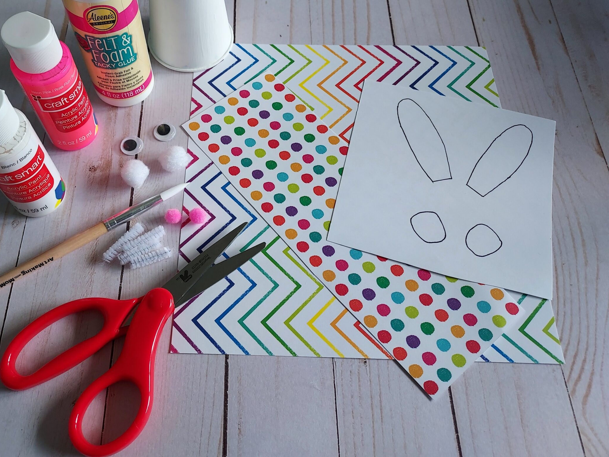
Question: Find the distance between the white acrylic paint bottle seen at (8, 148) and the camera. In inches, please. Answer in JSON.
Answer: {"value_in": 15.7}

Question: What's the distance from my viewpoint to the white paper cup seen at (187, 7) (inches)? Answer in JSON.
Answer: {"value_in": 18.7}

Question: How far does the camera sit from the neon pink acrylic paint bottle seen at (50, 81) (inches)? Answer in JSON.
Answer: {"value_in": 16.8}

